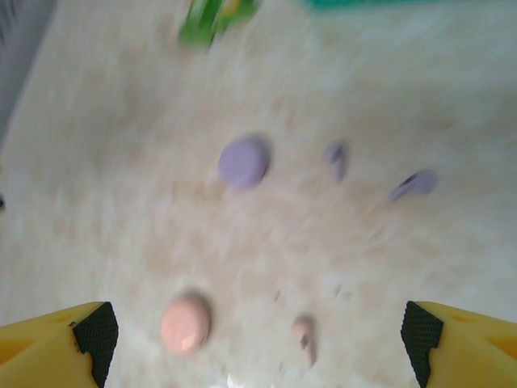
how far ahead of the gripper tips is the lilac round case located at 243,161 along its axis
Answer in a sentence.
Depth-wise, along the approach, the lilac round case located at 243,161 lies in front of the fingers by 21.4 cm.

How far is the lilac round case located at 243,161 displaced sideways from the gripper fingers? Answer in a sentence.
The left-right offset of the lilac round case located at 243,161 with respect to the end effector is 1.4 cm left.

